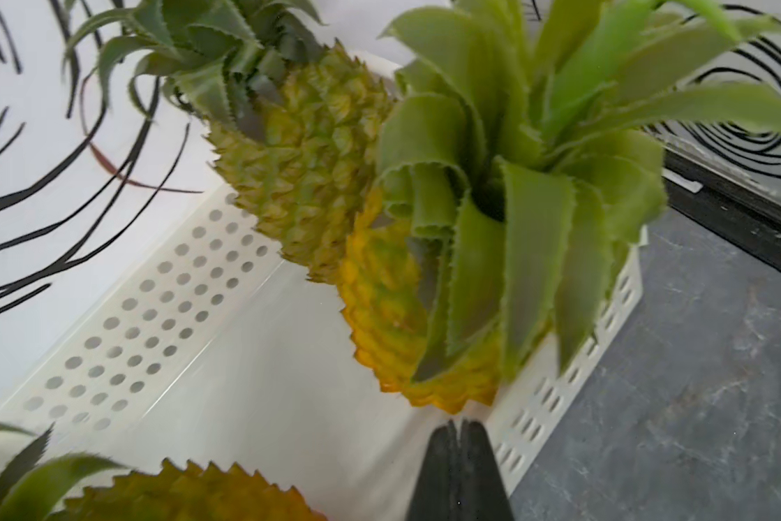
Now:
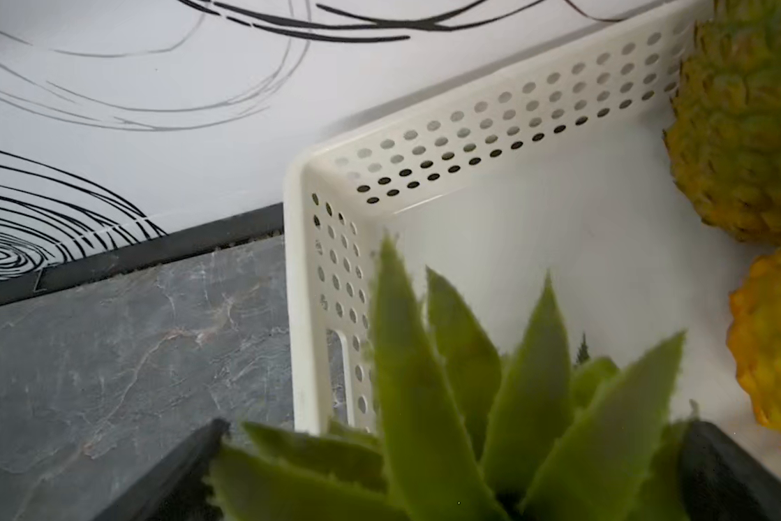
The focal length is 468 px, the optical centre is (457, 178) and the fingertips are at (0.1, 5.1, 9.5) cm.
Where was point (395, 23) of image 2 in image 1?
[25, 280]
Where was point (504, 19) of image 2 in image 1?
[130, 228]
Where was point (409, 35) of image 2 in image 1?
[48, 283]
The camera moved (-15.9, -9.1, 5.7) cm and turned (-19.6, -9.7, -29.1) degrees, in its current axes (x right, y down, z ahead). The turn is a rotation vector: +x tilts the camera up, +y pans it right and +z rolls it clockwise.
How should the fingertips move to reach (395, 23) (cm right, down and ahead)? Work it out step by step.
Same point in image 1: (25, 280)
Lens distortion: small
Without the rotation = (25, 280) rotated by (19.6, 9.7, 29.1) degrees = (174, -67)
Disparity in x = 174 - 395 = -221 px
Pixels from centre = 174 - 457 = -283 px
Depth = (focal length * move right - pixels from centre * move ahead) / disparity = (468 * (-15.9) - (-283) * 5.7) / (-221) = (-7441.2 - (-1613.1)) / (-221) = -5828.1 / (-221) = 26.4 cm
Right of the camera ~ -3.5 cm
Down from the camera ~ -8.2 cm
Offset = (right, down, depth) - fingertips = (-3.5, -8.2, 26.4) - (0.1, 5.1, 9.5) = (-3.6, -13.3, 16.9) cm
Between the fingers? no
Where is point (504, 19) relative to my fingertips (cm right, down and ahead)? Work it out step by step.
Same point in image 1: (130, 228)
Lens distortion: small
Without the rotation = (130, 228) rotated by (19.6, 9.7, 29.1) degrees = (270, -70)
Disparity in x = 270 - 504 = -234 px
Pixels from centre = 270 - 457 = -187 px
Depth = (focal length * move right - pixels from centre * move ahead) / disparity = (468 * (-15.9) - (-187) * 5.7) / (-234) = (-7441.2 - (-1065.9)) / (-234) = -6375.3 / (-234) = 27.2 cm
Right of the camera ~ 2.7 cm
Down from the camera ~ -8.6 cm
Offset = (right, down, depth) - fingertips = (2.7, -8.6, 27.2) - (0.1, 5.1, 9.5) = (2.6, -13.7, 17.7) cm
Between the fingers? no
